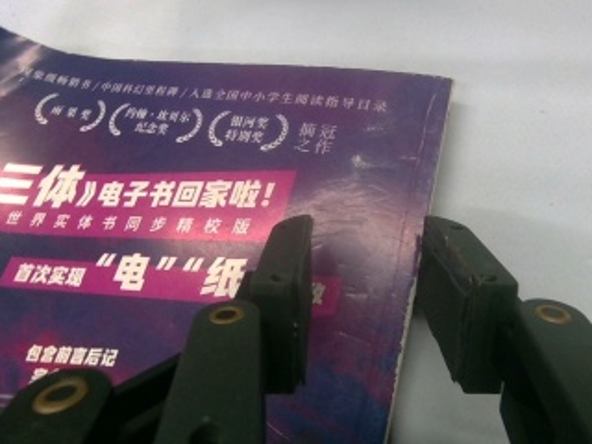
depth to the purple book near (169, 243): 0.11m
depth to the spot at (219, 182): 0.11m
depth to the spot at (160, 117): 0.13m
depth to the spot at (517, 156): 0.11m
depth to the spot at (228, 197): 0.11m
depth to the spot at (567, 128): 0.11m
